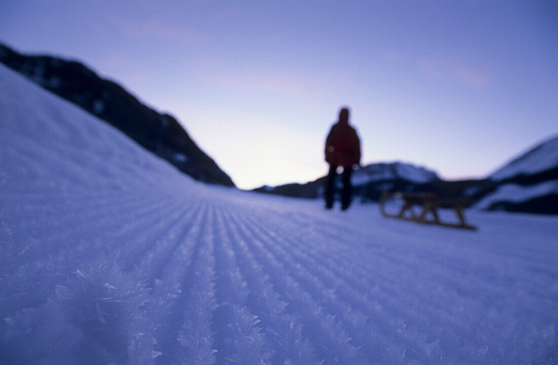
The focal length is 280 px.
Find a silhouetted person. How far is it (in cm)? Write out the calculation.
Pixel: (341, 156)
Endpoints: (341, 208), (345, 108)
Size in pixels = sqrt((345 - 341)^2 + (208 - 108)^2) = 100 px
True size: about 170.4 cm
Distance from the camera = focal length * true size / size in pixels = 280 * 170.4 / 100 = 477.1 cm
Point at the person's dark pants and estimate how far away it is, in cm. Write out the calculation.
Pixel: (332, 187)
Endpoints: (336, 166), (341, 208)
Size in pixels = sqrt((341 - 336)^2 + (208 - 166)^2) = 42 px
True size: about 73.7 cm
Distance from the camera = focal length * true size / size in pixels = 280 * 73.7 / 42 = 491.3 cm
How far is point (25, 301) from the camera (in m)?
1.171
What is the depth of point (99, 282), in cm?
116.4
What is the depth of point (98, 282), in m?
1.164
